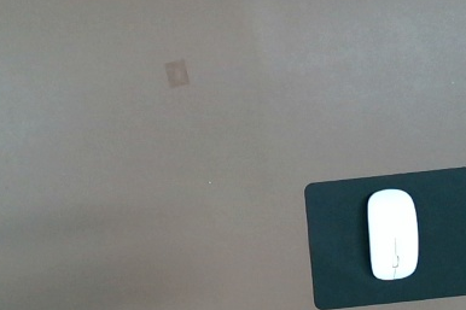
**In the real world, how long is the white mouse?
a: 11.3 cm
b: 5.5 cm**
a

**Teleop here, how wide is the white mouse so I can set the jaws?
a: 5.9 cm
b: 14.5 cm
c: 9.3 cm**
a

